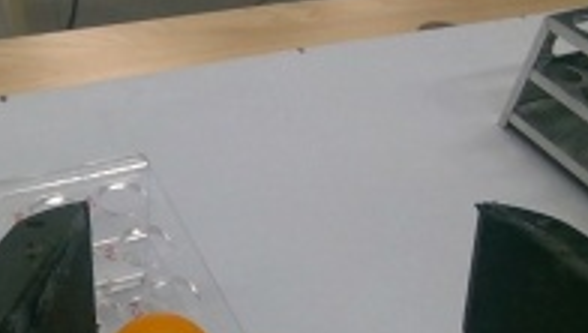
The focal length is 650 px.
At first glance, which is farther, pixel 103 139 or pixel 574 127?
pixel 574 127

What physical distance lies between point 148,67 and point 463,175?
0.22 meters

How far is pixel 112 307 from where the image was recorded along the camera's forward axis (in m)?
0.19

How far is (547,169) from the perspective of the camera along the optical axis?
39.5cm

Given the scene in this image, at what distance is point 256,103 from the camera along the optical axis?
40.5 cm

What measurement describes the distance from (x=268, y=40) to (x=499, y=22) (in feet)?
0.58

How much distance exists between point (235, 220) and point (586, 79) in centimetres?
21.6

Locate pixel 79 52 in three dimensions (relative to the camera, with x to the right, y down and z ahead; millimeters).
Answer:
(-152, -81, 458)

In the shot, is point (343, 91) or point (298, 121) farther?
point (343, 91)

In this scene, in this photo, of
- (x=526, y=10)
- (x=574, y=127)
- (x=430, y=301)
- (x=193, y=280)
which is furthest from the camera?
(x=526, y=10)

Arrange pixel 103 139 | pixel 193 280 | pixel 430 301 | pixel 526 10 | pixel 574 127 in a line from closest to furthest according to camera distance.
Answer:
pixel 193 280 → pixel 430 301 → pixel 103 139 → pixel 574 127 → pixel 526 10

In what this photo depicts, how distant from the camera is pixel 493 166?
0.39 meters

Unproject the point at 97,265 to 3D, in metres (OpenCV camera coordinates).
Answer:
(-0.062, 0.031, 0.199)

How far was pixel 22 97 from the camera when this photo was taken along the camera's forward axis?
37.4cm

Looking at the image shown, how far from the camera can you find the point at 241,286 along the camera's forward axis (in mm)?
291

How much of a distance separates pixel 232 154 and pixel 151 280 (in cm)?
17.0

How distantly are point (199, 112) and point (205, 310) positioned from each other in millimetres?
212

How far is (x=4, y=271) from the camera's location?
0.253 ft

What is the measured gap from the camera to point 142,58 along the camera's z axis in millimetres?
463

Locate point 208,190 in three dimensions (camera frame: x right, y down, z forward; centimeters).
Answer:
(-4.5, 1.3, 33.7)

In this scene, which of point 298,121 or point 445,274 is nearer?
point 445,274

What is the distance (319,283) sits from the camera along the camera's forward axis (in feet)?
0.99

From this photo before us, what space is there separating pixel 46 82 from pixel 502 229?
1.264ft
